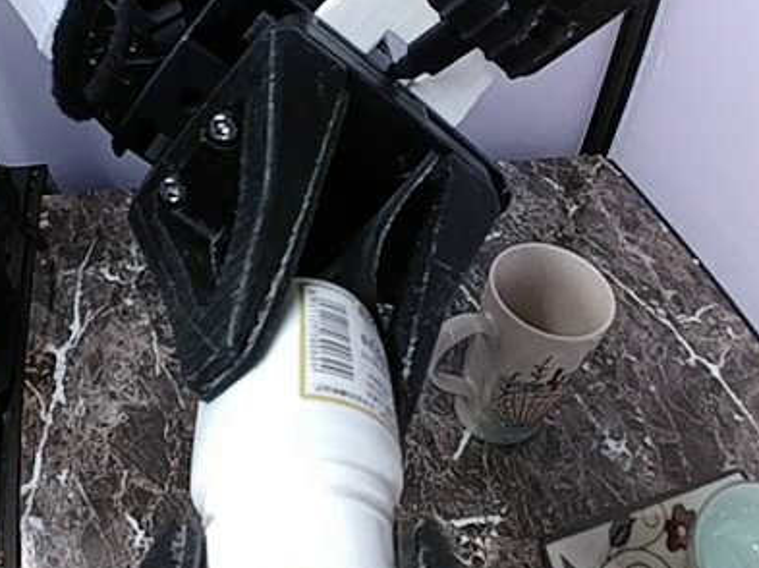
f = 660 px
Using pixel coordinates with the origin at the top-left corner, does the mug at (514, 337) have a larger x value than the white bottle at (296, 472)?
yes

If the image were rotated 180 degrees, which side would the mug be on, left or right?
left

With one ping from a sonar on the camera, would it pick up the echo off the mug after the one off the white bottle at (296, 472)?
yes

